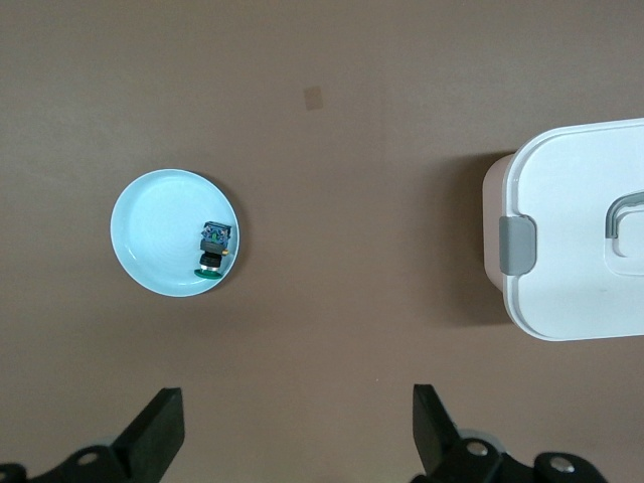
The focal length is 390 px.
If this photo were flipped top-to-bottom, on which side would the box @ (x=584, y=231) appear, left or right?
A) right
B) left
A
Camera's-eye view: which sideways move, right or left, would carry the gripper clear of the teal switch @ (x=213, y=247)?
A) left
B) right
B
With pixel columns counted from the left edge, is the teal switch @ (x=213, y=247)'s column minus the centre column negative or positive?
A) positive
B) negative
B
